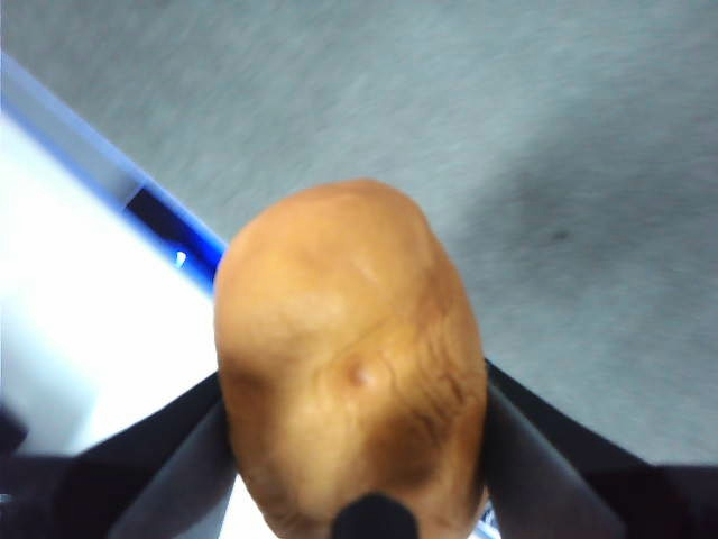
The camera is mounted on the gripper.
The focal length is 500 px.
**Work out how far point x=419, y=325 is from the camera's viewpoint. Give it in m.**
About 0.091 m from the camera.

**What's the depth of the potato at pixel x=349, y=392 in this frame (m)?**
Roughly 0.086 m from the viewpoint.

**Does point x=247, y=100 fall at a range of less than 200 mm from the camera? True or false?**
False.

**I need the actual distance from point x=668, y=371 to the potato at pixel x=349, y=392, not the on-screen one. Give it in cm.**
That's roughly 28.3 cm.

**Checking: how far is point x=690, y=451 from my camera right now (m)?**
About 0.304 m.

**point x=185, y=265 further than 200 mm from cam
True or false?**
True.

